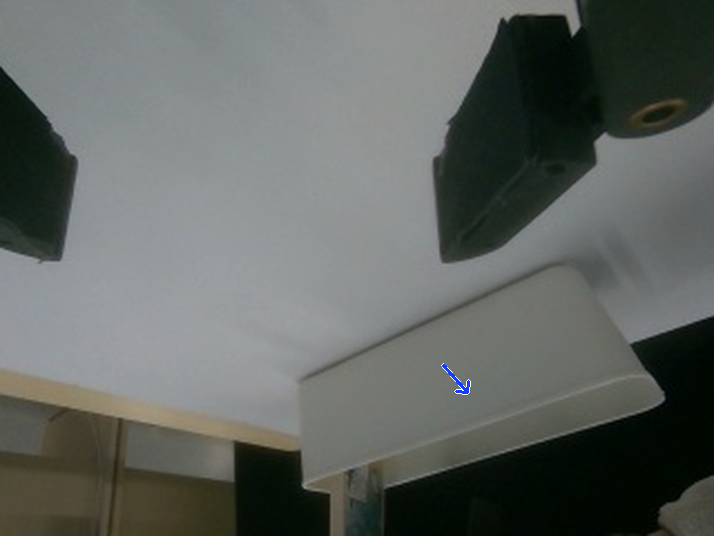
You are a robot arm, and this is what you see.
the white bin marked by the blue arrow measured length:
25.5 cm
